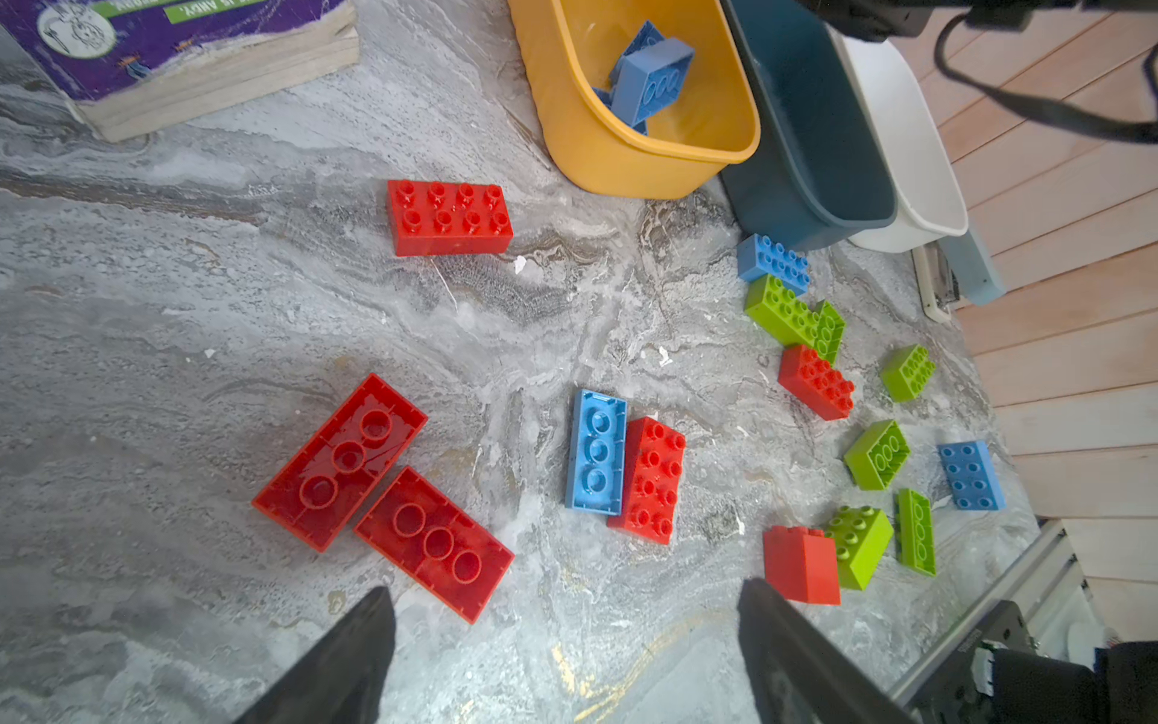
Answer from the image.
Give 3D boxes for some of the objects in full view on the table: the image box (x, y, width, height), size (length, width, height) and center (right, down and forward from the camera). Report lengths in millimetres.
red toy brick: [388, 180, 125, 76], [62, 36, 24], [-73, -72, 230] mm
red toy brick: [607, 418, 79, 127], [61, 37, 24], [39, 67, 245] mm

